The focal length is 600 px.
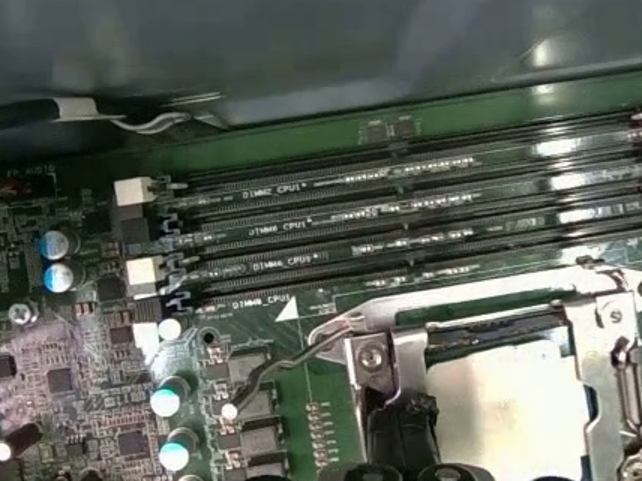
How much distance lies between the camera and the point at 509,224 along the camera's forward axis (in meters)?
0.17

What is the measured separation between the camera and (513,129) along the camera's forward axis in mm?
166

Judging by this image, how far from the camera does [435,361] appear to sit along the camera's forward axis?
0.543 feet

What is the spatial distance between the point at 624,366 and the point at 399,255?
0.07 m

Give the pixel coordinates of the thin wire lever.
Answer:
(276, 366)

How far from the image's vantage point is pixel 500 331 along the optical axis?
6.54 inches

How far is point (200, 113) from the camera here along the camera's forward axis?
0.524 feet

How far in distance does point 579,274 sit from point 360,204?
6.7cm

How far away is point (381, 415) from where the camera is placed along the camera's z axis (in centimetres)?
15.7

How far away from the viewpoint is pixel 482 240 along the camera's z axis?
0.554 feet

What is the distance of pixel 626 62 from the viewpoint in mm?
158

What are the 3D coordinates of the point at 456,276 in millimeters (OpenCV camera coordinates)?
(39, 10, 170)

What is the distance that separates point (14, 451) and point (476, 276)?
0.14 m

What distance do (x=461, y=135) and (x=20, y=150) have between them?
11.8 centimetres

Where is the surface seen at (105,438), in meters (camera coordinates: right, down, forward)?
(-0.062, 0.057, 0.178)
